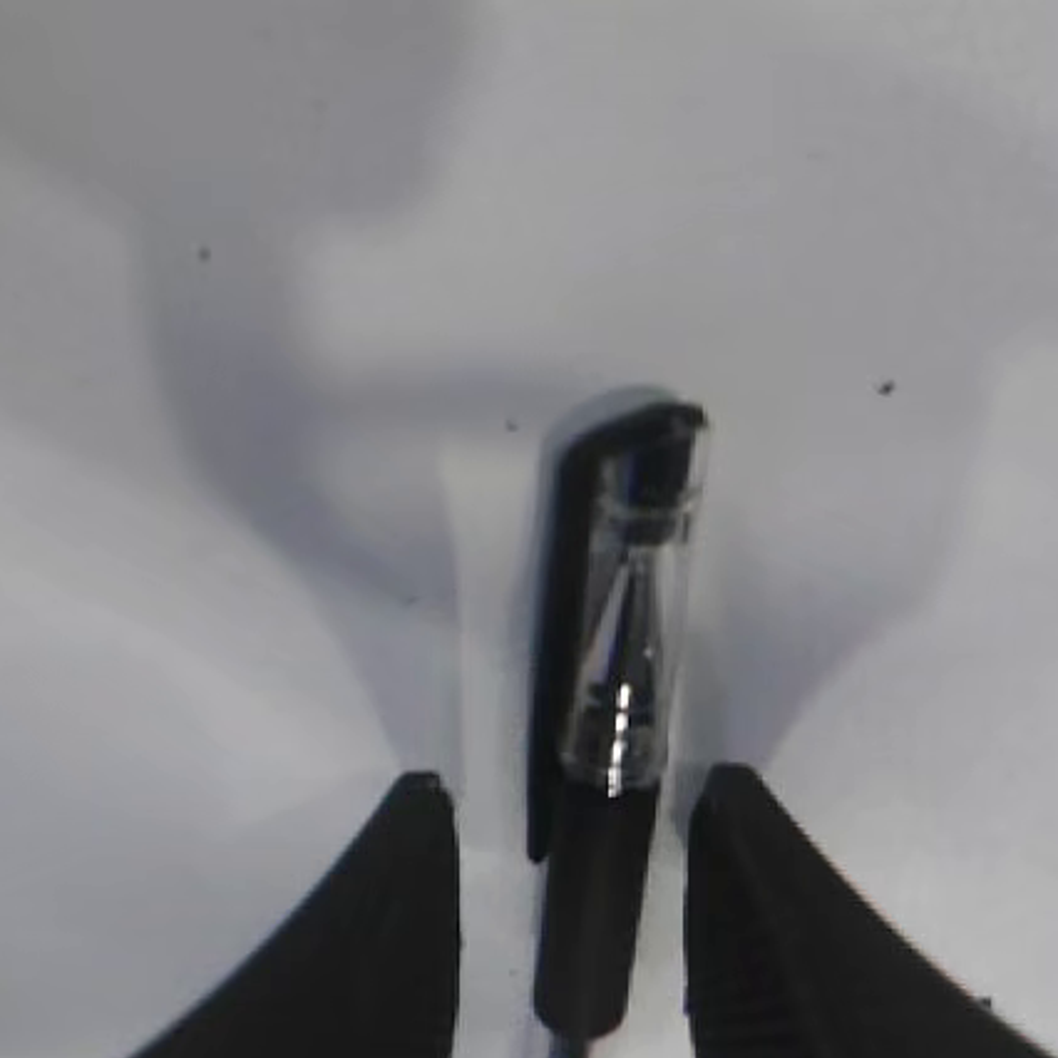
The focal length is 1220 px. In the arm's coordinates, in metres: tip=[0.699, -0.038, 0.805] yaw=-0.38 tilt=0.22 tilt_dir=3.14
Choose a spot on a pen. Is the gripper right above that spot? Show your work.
Pen: pixel (627, 622)
Spot straight below the gripper: (562, 805)
Gap right in the picture ≈ 0.005 m
Gap up in the picture ≈ 0.022 m
Picture right, in the arm's axes = (cos(yaw), sin(yaw)) = (cos(-0.38), sin(-0.38)) = (0.929, -0.371)
Picture up, in the arm's axes = (-sin(yaw), cos(yaw)) = (0.371, 0.929)
Move = gap right · picture right + gap up · picture up = 0.005 · (0.929, -0.371) + 0.022 · (0.371, 0.929) = (0.013, 0.019) m
Target = tip + move = (0.699, -0.038) + (0.013, 0.019) = (0.712, -0.019) m
Distance to move = √(0.013² + 0.019²) = 0.023 m
Lined up (within 0.02 m)? 0.023 ≥ 0.02, so no
